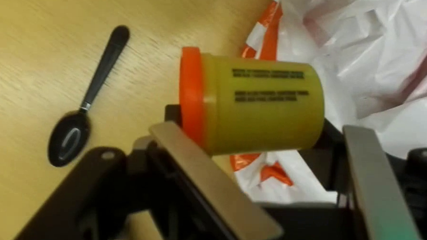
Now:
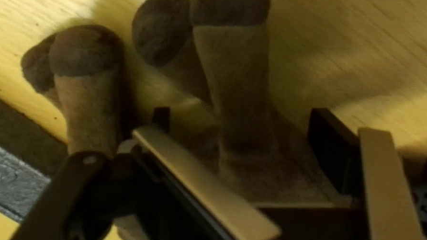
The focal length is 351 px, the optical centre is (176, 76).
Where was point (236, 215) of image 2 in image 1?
on the gripper
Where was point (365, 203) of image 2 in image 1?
on the gripper
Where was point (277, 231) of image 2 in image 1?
on the gripper
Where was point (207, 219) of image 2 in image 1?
on the gripper
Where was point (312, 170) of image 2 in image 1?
moved
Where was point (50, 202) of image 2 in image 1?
on the gripper
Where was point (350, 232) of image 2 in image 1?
on the gripper
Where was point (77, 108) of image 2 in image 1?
out of view
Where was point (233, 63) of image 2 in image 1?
out of view
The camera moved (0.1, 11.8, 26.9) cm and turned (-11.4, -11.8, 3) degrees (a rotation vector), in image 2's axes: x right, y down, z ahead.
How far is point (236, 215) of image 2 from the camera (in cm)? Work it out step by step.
Match in image 1: it moves with the camera, so can't triangulate
Estimated depth ≈ 7.9 cm
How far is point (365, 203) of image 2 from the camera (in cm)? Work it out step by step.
Match in image 1: it moves with the camera, so can't triangulate
Estimated depth ≈ 8.9 cm
